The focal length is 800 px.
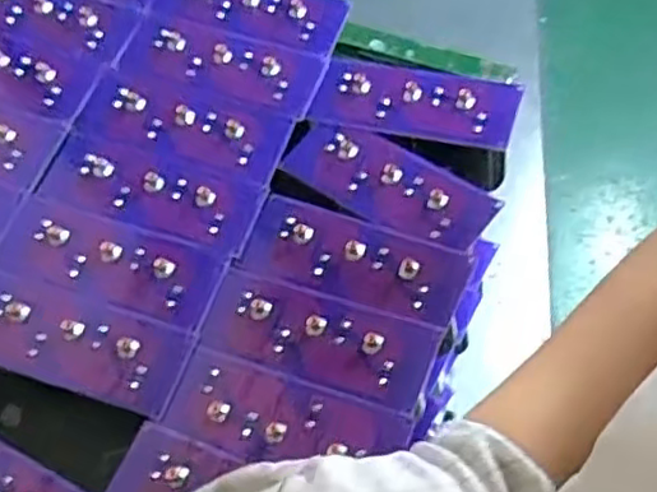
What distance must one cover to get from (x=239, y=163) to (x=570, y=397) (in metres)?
0.264

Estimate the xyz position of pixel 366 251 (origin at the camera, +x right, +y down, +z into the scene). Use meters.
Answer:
(0.023, 0.004, 0.475)

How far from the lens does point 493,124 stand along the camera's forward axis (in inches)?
19.98

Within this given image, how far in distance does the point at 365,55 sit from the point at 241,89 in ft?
0.378

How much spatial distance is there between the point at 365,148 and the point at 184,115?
4.81 inches

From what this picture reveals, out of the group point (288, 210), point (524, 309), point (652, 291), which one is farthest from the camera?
point (524, 309)

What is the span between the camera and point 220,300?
47.4 cm

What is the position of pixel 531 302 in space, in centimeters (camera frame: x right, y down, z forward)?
(40.7, 11.4, 158.1)

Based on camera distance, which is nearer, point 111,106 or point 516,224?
point 111,106

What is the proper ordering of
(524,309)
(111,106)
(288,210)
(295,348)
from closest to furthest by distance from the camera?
(295,348)
(288,210)
(111,106)
(524,309)

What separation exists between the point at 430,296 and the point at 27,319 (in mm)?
236

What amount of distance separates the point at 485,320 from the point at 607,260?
0.941 feet

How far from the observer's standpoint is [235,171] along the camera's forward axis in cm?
52.5

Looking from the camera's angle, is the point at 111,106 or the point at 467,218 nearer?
the point at 467,218

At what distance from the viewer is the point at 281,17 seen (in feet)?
1.920

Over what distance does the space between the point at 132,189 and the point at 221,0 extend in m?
0.167

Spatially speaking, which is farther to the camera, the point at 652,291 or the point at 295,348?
the point at 295,348

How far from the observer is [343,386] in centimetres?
43.3

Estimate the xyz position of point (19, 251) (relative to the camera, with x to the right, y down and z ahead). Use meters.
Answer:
(-0.187, 0.005, 0.499)

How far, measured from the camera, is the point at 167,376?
45.3cm

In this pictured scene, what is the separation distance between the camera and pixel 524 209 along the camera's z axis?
162.2 cm

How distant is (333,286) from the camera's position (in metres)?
0.468

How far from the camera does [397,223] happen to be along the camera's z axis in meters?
0.485
